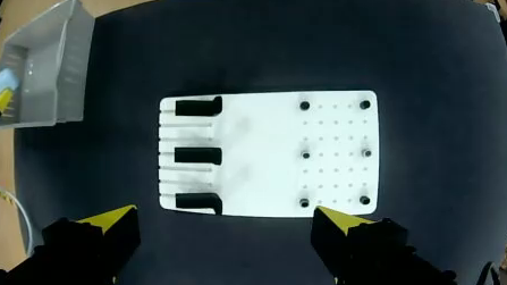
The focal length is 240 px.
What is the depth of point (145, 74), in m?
0.353
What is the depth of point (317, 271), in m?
0.275
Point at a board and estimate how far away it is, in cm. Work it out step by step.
Pixel: (273, 152)
Edge pixels: (268, 92), (268, 216)
Size in the image = 216 - 92 = 124 px
Real size ≈ 15.9 cm
Depth = focal length * real size / size in the image = 240 * 15.9 / 124 = 30.8 cm
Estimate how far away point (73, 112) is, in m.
0.352
